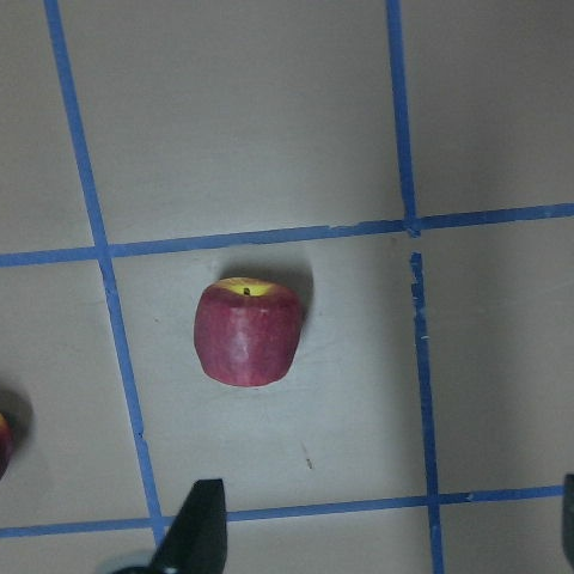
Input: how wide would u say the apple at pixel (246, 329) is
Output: Probably around 7.4 cm.
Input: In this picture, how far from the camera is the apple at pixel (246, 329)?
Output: It's roughly 39.0 cm from the lens.
